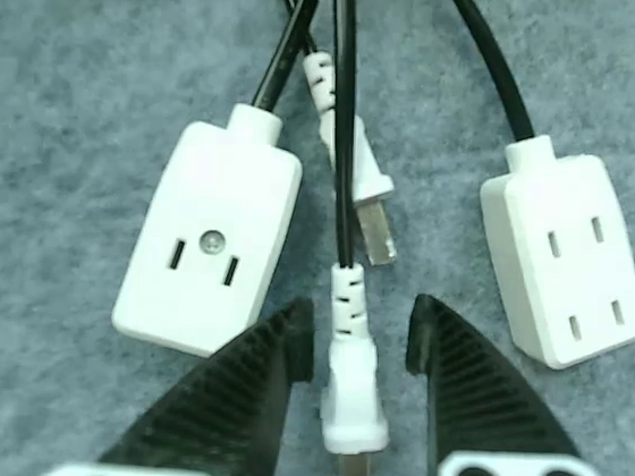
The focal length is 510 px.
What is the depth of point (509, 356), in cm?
15.0
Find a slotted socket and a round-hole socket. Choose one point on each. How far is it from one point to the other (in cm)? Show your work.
Slotted socket: at (564, 254), depth ≈ 13.0 cm
Round-hole socket: at (208, 241), depth ≈ 11.8 cm
Offset across the image ≈ 8.7 cm
Depth offset = 13.0 - 11.8 = 1.2 cm
Straight-line distance = √(offset across the image² + depth offset²) = √(8.7² + 1.2²) = 8.8 cm
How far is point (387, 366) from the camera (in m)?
0.144
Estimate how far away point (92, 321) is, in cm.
13.2
